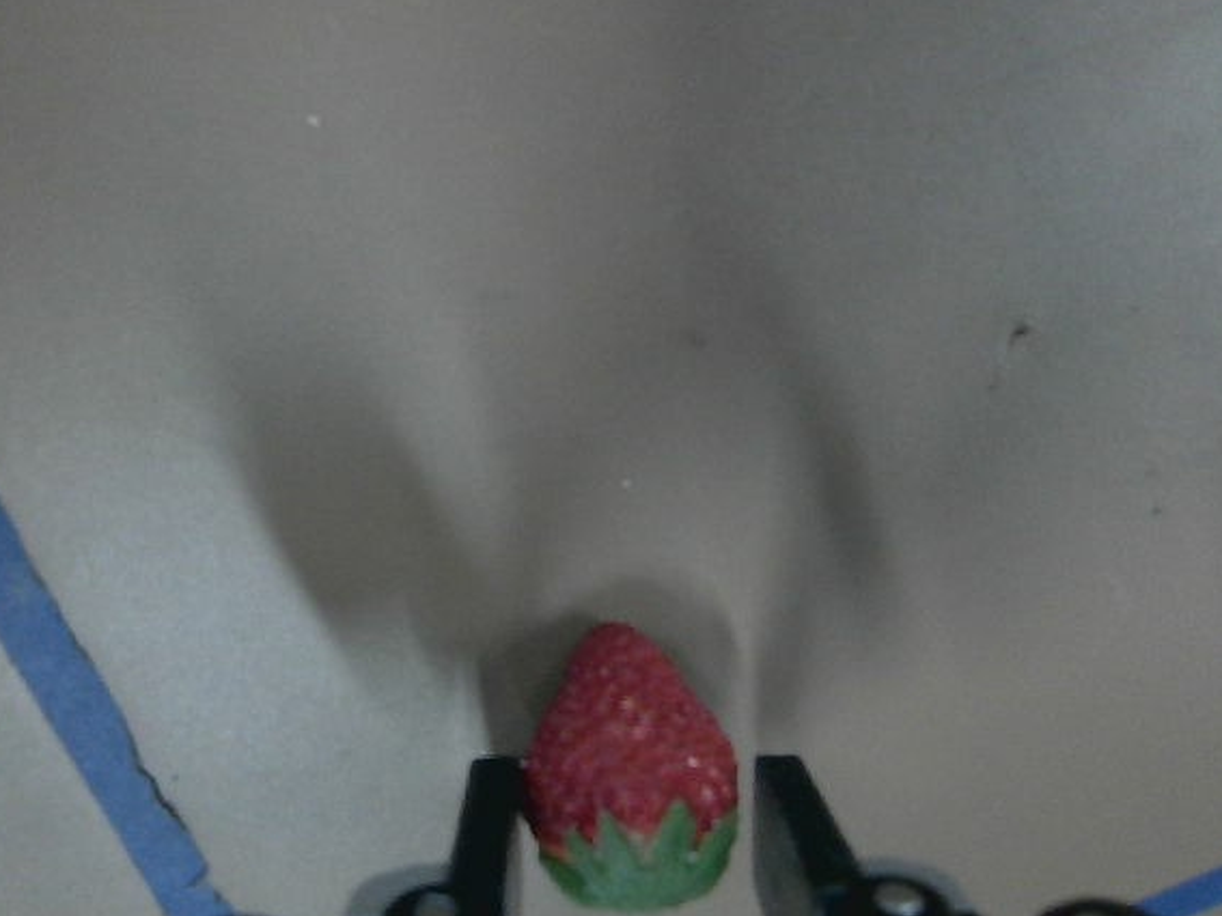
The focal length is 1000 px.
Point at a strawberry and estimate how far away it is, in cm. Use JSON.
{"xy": [632, 761], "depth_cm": 13.6}
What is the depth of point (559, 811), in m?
0.138
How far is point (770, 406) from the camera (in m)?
0.151
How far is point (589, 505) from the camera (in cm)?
15.0
